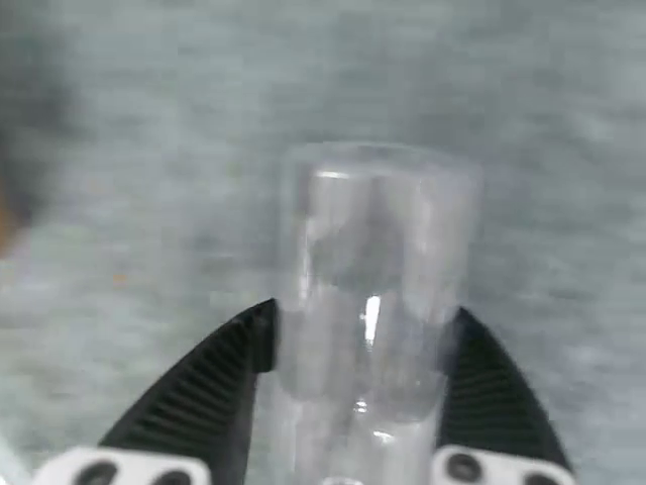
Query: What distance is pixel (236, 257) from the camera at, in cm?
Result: 13.0
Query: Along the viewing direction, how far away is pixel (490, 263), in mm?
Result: 129
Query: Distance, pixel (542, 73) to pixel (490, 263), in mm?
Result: 51
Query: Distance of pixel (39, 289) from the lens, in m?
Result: 0.135
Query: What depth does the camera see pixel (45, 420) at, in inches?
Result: 5.8
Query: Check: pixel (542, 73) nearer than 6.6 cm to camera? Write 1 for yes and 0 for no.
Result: 0
